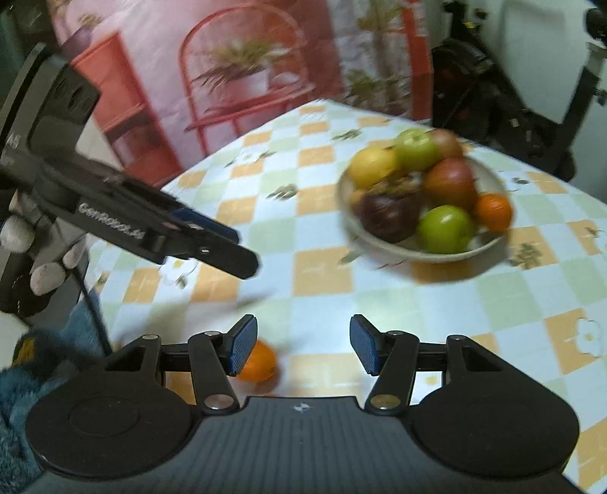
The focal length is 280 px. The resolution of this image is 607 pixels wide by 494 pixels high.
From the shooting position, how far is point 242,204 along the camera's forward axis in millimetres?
363

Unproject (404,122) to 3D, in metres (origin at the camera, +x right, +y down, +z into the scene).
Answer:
(0.182, -0.228, 0.443)

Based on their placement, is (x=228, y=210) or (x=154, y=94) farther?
(x=154, y=94)

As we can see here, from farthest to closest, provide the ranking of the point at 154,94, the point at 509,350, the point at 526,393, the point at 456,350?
the point at 154,94
the point at 509,350
the point at 456,350
the point at 526,393

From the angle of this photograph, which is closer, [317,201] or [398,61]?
[317,201]

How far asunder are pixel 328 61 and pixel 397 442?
3.326ft

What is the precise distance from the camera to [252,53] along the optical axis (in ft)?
2.347

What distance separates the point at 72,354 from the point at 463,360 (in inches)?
14.60

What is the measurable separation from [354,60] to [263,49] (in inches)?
12.51

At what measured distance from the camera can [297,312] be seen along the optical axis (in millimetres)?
239

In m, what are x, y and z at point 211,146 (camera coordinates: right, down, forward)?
(-0.312, -0.362, 0.896)

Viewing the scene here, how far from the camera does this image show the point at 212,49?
67.0 centimetres

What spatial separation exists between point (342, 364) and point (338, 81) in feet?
3.112

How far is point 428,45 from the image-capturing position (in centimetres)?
79.3

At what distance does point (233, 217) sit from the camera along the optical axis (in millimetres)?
348

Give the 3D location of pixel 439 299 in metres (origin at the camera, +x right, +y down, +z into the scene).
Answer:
(0.114, 0.040, 0.214)

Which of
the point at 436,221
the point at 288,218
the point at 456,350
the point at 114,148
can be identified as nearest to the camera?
the point at 456,350

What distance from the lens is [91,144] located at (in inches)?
28.01

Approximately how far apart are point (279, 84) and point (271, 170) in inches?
23.26

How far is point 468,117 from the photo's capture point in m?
0.914

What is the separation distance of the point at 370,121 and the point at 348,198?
0.255 meters

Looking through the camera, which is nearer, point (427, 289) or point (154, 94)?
point (427, 289)

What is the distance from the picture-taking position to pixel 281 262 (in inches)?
11.04
